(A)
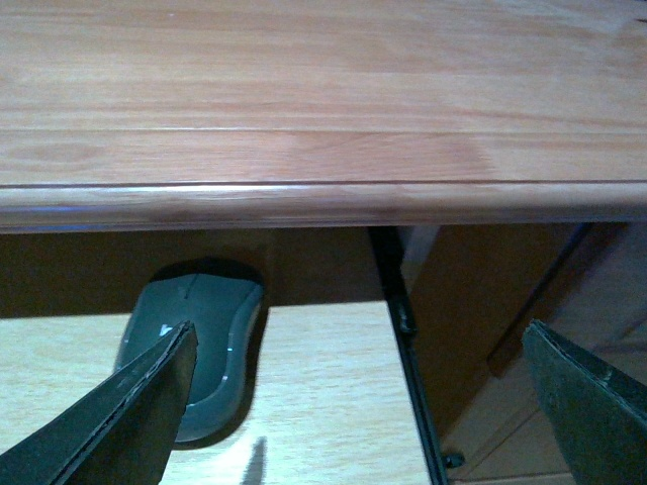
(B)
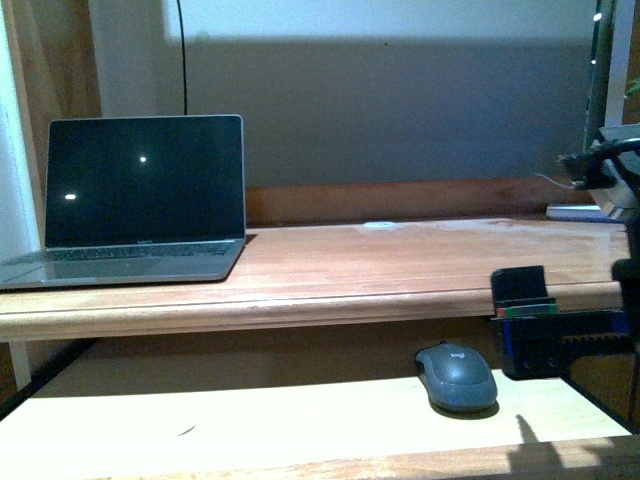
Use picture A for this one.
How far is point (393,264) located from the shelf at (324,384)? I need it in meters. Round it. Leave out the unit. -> 0.08
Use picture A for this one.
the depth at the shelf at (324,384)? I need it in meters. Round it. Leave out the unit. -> 0.19
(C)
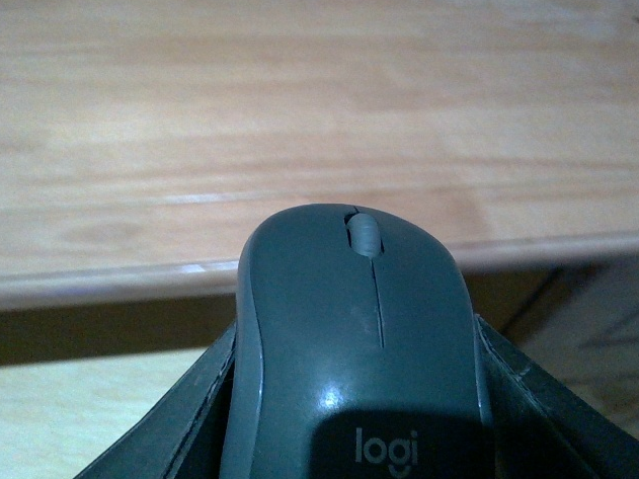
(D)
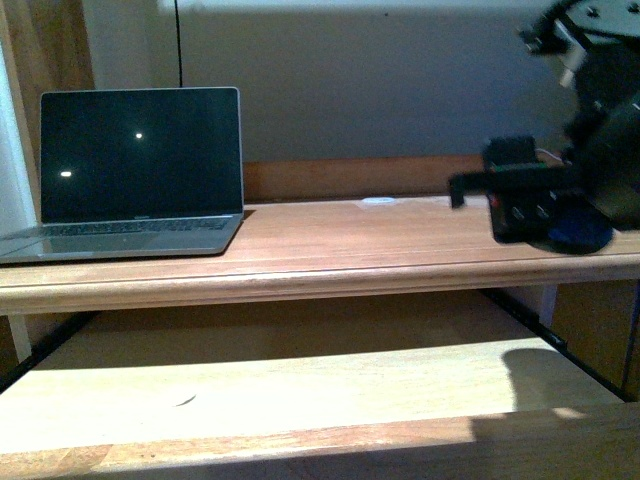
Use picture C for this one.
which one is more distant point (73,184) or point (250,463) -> point (73,184)
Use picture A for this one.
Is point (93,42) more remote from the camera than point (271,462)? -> Yes.
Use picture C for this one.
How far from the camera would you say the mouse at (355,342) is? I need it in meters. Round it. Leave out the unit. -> 0.08
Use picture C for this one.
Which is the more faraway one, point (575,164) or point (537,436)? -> point (575,164)
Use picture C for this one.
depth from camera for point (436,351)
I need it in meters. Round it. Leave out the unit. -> 0.08
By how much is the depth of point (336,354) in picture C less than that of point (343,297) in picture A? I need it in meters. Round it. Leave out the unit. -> 0.15
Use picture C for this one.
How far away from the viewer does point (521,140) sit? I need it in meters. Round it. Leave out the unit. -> 0.25
